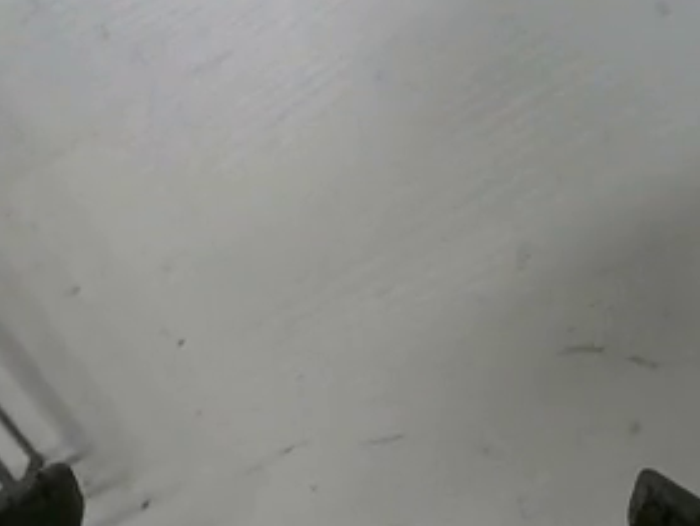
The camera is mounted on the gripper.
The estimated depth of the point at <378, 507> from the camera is 372 mm.
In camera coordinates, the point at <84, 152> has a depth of 348 mm.
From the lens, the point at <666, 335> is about 336 mm away.
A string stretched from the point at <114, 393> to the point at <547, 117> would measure 188 mm.
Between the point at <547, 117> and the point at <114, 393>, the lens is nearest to the point at <547, 117>.
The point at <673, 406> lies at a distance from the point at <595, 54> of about 125 mm.
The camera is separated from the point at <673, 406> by 343 mm.
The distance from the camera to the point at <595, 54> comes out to 313 mm.
